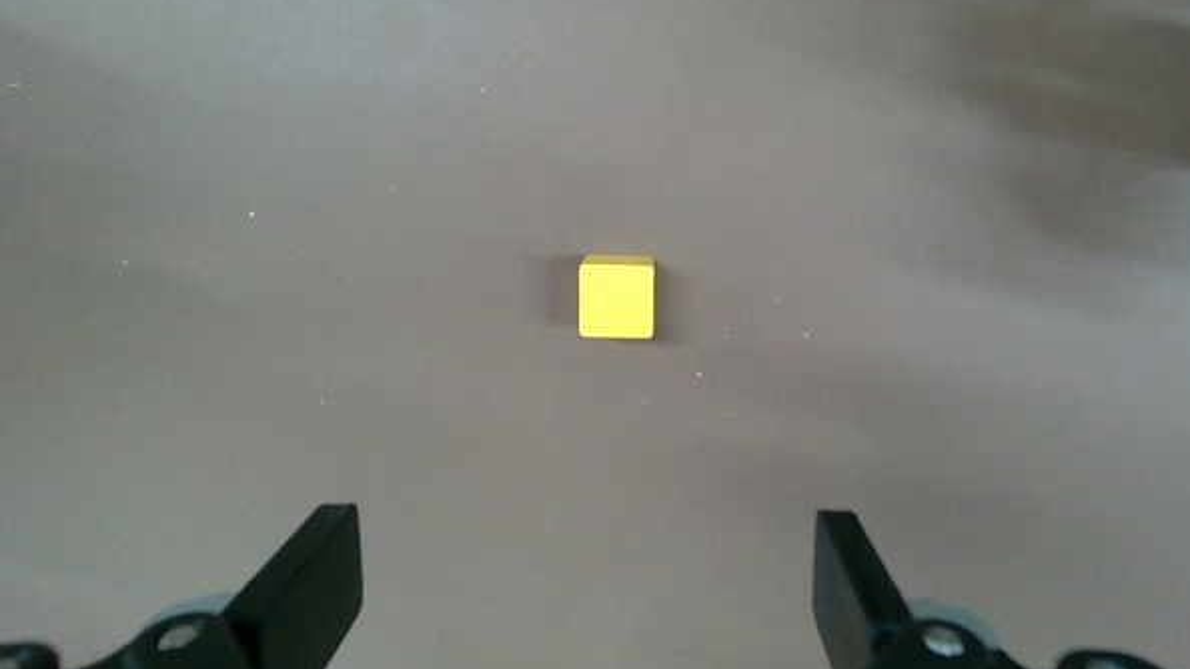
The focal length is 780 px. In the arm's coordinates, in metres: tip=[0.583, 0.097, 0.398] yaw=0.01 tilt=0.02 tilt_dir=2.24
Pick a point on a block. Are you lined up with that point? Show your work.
Block: pixel (616, 283)
Spot straight below the gripper: (632, 287)
Gap right in the image ~ -0.011 m
Gap up in the image ~ 0.003 m
Image right, in the arm's axes = (cos(yaw), sin(yaw)) = (cos(0.01), sin(0.01)) = (1.000, 0.010)
Image up, in the arm's axes = (-sin(yaw), cos(yaw)) = (-0.010, 1.000)
Move = gap right * image right + gap up * image up = -0.011 * (1.000, 0.010) + 0.003 * (-0.010, 1.000) = (-0.011, 0.003) m
Target = tip + move = (0.583, 0.097) + (-0.011, 0.003) = (0.572, 0.100) m
Length of the move = sqrt((-0.011)**2 + 0.003**2) = 0.011 m
Lined up (within 0.02 m)? 0.011 < 0.02, so yes
